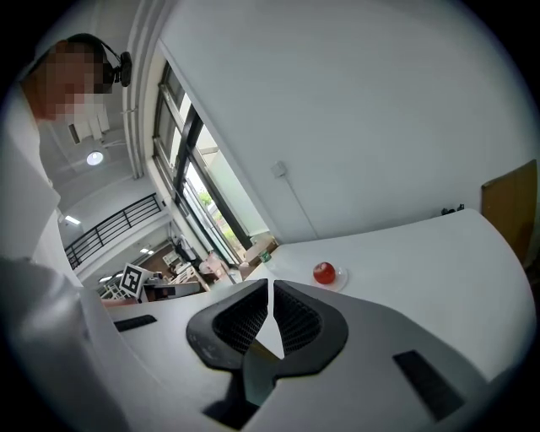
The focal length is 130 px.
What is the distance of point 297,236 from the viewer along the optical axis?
0.934m

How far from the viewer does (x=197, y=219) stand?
9.308ft

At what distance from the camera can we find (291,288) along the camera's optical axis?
0.088m

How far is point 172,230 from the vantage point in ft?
12.608

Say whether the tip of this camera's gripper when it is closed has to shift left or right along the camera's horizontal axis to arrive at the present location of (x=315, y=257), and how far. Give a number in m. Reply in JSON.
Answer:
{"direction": "right", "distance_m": 0.229}

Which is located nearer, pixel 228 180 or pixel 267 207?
pixel 267 207

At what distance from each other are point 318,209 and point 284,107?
609 mm

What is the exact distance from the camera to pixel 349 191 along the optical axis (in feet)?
1.934

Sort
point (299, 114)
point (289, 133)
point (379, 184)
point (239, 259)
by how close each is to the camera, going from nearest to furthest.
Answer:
point (379, 184) < point (299, 114) < point (289, 133) < point (239, 259)

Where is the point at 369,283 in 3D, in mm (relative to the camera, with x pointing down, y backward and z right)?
(204, -305, 298)

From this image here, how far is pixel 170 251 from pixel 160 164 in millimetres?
2825

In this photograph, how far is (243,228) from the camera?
184.3 cm

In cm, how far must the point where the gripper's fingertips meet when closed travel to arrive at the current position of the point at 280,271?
61.2

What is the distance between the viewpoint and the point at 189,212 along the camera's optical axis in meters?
2.874

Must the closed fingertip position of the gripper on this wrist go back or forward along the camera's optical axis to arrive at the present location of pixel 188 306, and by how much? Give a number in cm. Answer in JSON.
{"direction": "back", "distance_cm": 4.3}

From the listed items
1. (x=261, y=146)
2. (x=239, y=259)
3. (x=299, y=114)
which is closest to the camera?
(x=299, y=114)

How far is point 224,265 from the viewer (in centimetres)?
289.9

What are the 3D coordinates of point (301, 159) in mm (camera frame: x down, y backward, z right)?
(-309, -662, 170)

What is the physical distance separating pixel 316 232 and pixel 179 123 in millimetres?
2503

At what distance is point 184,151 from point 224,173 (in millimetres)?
918

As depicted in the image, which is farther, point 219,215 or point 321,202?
point 219,215

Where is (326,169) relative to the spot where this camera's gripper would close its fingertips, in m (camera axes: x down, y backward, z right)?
(-0.295, -0.502, 0.297)

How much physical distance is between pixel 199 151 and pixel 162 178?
2.817 meters

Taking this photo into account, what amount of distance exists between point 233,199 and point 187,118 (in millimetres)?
1293

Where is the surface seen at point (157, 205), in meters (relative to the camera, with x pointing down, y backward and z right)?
(-0.385, -3.773, -4.141)

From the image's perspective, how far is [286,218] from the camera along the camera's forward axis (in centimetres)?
91.7
